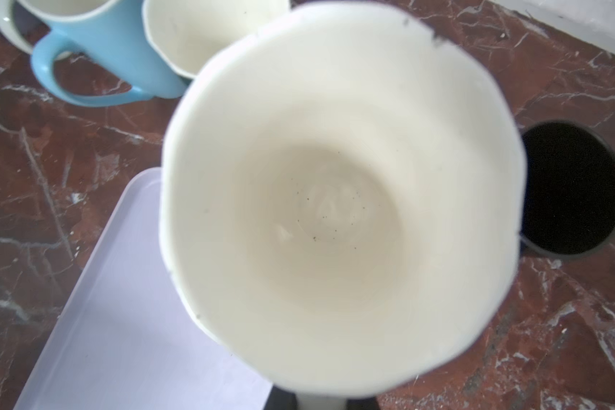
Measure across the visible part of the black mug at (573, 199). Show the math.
Actual size ≈ 8.0 cm
Endpoints: (573, 257), (574, 123)
Size in pixels = √((574 - 573)² + (257 - 123)²) = 134 px
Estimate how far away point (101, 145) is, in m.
0.250
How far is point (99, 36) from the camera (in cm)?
16.1
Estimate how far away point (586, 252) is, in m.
0.147
